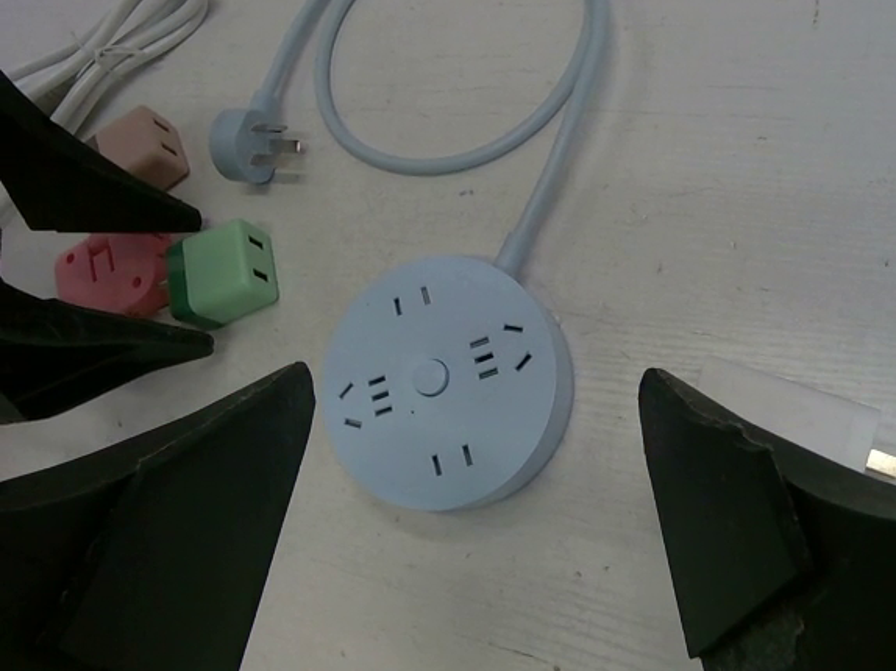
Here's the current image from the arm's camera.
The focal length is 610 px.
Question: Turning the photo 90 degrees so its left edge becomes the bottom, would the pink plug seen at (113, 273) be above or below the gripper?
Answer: Below.

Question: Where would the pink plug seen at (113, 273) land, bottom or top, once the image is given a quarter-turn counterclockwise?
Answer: Bottom.

